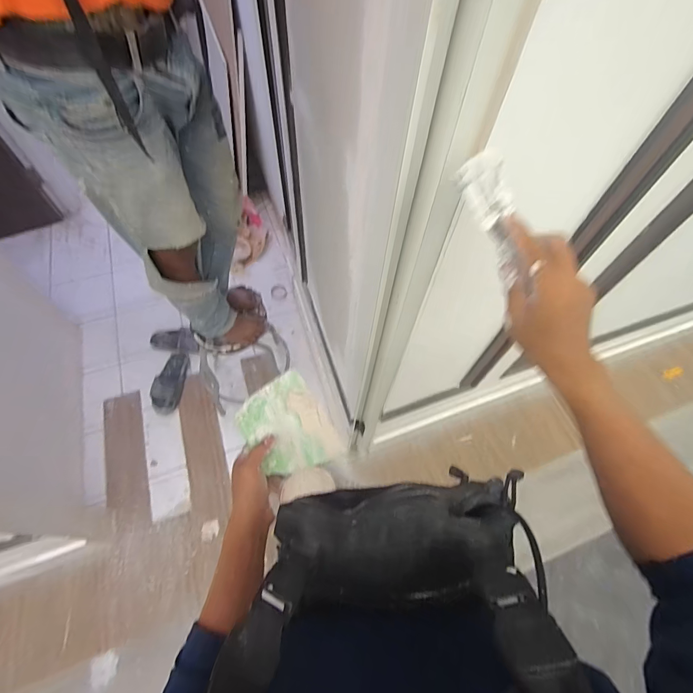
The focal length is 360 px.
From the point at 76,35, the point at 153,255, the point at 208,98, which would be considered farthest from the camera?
the point at 153,255

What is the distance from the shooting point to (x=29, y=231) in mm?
2049

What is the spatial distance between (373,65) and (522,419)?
1500mm

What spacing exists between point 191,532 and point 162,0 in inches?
61.80

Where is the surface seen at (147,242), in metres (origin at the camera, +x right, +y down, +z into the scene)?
(-0.388, -0.202, 0.708)

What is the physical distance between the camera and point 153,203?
2.068 ft

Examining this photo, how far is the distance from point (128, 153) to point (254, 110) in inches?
62.17

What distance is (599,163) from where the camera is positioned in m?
0.512

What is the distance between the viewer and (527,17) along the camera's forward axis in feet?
0.964

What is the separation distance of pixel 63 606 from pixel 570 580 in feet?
5.965

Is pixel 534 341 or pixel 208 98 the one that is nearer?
pixel 534 341

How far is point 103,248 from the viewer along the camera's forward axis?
209.5 cm

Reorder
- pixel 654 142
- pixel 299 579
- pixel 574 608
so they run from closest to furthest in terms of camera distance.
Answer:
1. pixel 299 579
2. pixel 654 142
3. pixel 574 608

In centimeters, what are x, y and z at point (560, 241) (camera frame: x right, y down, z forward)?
(20.2, -9.9, 34.2)

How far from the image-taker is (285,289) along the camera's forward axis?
1.954 meters

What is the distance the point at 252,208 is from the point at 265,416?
74.88 inches

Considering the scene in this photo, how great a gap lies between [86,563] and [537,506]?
1737 millimetres

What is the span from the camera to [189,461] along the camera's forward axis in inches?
60.36

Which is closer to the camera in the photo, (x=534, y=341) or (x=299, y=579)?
(x=299, y=579)

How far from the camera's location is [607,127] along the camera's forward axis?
48.7cm

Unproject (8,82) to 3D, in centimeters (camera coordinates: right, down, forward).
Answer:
(-42.7, -33.4, 45.8)

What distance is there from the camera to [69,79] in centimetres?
44.9
